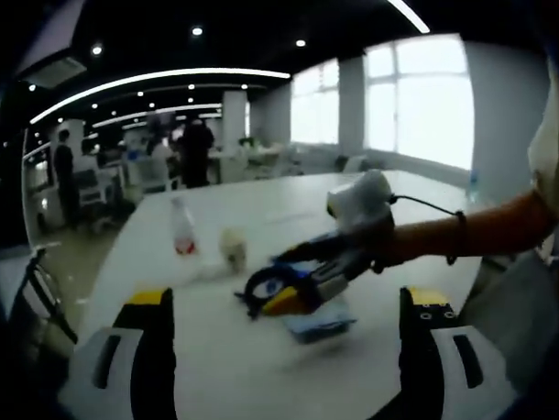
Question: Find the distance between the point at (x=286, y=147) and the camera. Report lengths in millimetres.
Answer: 2914 mm

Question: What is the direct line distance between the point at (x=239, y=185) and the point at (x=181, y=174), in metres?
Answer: 1.891 m

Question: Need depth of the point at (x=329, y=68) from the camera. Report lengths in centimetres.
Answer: 294.7 cm

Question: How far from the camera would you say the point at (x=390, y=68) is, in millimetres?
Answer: 1884 mm

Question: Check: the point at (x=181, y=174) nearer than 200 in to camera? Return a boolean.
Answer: true

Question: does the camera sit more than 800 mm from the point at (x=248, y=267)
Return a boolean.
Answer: false

